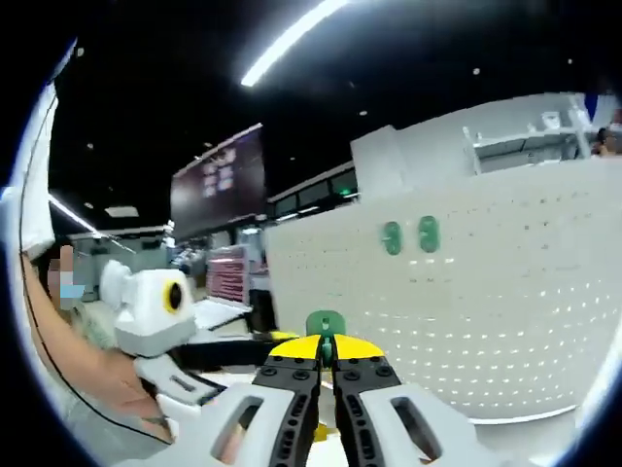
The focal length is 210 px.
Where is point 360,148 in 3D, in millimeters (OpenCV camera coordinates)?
(564, -1366, 2845)

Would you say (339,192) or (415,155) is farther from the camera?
(339,192)

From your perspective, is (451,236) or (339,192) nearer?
(451,236)

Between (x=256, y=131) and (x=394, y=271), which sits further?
(x=256, y=131)

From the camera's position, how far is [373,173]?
107.20 inches

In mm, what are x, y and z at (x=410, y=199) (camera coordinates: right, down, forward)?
(112, -50, 241)

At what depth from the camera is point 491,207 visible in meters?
0.171

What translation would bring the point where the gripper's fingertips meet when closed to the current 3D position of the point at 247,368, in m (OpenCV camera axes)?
(-0.079, 0.061, 0.023)

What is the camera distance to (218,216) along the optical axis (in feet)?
2.246

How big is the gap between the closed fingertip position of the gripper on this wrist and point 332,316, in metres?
0.007

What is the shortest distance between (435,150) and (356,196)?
1.580 m

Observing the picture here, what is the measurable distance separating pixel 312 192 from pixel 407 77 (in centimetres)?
294.0

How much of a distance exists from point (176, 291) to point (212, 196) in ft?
2.220

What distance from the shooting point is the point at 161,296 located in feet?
0.374

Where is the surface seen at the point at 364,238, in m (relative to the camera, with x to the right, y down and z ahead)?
(0.061, -0.001, 0.294)

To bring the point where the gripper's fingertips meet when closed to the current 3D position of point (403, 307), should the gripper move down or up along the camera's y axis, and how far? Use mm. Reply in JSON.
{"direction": "down", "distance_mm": 39}

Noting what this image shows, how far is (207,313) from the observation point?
669mm

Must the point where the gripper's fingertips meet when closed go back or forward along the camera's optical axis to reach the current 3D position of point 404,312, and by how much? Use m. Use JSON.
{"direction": "forward", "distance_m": 0.129}

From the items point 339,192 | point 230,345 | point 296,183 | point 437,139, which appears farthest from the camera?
point 296,183

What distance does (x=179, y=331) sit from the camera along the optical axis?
12.6 cm

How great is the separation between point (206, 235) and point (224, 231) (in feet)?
0.374

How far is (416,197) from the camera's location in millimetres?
235

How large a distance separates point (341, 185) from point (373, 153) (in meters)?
1.075

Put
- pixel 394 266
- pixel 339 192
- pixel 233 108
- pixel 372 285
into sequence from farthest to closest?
pixel 339 192, pixel 233 108, pixel 372 285, pixel 394 266

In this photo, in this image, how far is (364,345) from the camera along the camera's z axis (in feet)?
0.296

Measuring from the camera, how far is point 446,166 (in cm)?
219.1

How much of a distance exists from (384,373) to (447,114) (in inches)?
123.60
